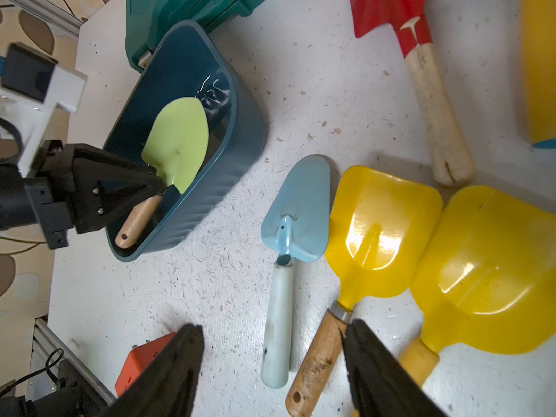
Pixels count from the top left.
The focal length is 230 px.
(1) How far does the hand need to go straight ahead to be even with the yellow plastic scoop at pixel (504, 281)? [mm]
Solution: In the pointing direction, the distance still to close between the jaws and the yellow plastic scoop at pixel (504, 281) is 41 mm.
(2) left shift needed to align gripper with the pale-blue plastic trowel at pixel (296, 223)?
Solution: nope
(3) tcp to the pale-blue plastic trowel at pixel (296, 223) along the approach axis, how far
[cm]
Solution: The approach-axis offset between the TCP and the pale-blue plastic trowel at pixel (296, 223) is 10.6 cm.
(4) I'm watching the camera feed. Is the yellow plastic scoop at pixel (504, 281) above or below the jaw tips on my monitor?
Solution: The yellow plastic scoop at pixel (504, 281) appears above the jaw tips in the picture.
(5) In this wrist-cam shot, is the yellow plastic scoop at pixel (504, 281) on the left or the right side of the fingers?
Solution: The yellow plastic scoop at pixel (504, 281) lies to the gripper's right.
